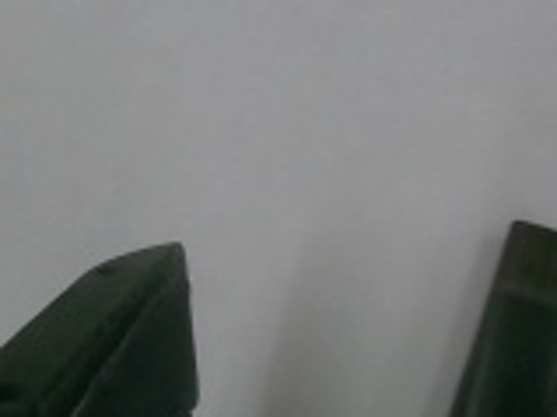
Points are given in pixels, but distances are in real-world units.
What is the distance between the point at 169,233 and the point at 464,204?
58mm

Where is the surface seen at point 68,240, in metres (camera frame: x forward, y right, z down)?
(0.155, -0.040, 0.006)

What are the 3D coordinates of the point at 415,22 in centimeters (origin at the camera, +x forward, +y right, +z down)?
(17.3, 3.1, -4.2)

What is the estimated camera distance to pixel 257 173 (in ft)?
0.518

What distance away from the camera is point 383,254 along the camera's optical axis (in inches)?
5.80

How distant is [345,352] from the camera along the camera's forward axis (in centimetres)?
13.9

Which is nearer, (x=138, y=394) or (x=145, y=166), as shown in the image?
(x=138, y=394)

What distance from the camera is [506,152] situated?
0.155 meters

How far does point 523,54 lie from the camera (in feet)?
0.545

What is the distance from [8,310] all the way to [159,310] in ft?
0.227

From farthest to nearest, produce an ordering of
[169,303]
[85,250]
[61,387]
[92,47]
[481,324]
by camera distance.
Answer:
[92,47] > [85,250] > [481,324] > [169,303] > [61,387]

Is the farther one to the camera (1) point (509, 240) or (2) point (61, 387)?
(1) point (509, 240)

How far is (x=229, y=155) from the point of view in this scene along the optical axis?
6.31 inches

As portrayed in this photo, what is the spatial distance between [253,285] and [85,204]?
0.038 meters

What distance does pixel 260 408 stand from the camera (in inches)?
5.36

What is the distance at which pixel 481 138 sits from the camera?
157mm

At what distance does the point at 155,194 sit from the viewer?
0.158 meters

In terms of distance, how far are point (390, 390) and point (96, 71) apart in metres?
0.093

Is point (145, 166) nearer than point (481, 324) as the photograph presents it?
No

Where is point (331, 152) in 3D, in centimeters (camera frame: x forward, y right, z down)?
(15.9, 1.1, -1.2)

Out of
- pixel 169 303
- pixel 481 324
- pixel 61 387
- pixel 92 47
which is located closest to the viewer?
pixel 61 387

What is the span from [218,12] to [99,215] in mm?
55

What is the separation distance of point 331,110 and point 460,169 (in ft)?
0.100
